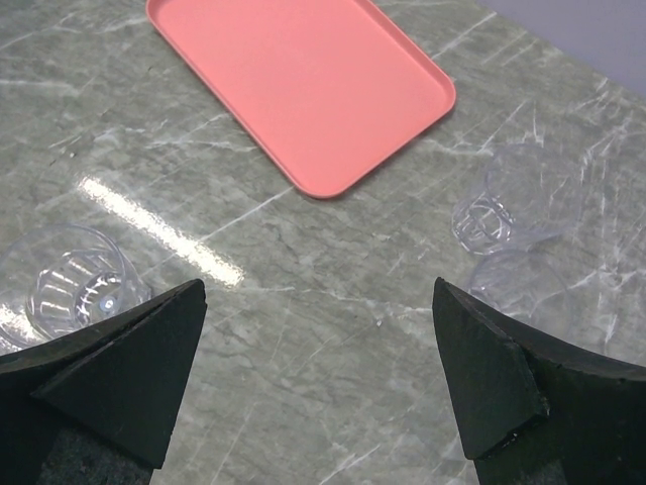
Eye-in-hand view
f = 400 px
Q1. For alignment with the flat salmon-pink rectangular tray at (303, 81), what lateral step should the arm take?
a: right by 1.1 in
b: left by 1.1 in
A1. b

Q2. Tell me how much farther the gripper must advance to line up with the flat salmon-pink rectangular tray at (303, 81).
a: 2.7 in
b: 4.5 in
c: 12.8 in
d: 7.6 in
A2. c

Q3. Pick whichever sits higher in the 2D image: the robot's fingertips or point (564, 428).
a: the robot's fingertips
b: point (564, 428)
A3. a

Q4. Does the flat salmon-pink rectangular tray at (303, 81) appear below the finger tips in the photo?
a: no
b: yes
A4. a

